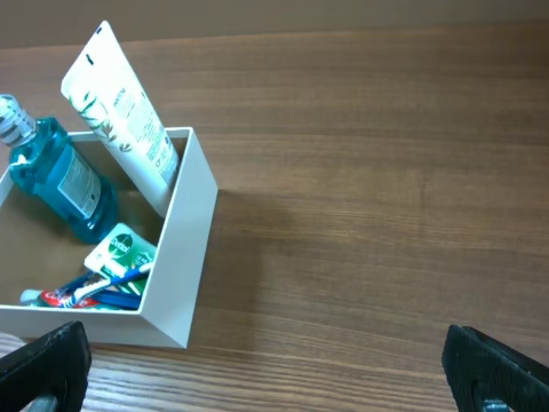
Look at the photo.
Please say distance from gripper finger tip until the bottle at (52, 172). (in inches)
About 12.8 inches from the bottle at (52, 172).
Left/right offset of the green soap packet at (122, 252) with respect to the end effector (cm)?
15.7 centimetres to the left or so.
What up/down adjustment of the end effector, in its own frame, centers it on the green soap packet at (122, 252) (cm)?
The up/down move of the end effector in its own frame that lines it up with the green soap packet at (122, 252) is 12.9 centimetres down.
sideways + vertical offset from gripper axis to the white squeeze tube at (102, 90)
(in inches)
Go 5.0 inches to the left and 1.4 inches up.
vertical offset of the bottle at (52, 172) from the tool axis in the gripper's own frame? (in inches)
For the arm to point straight at the bottle at (52, 172), its up/down shift in gripper coordinates is 1.7 inches down.
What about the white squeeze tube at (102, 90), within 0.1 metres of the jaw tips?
nope
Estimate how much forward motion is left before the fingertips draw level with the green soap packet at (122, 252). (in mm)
I'd say 250 millimetres.
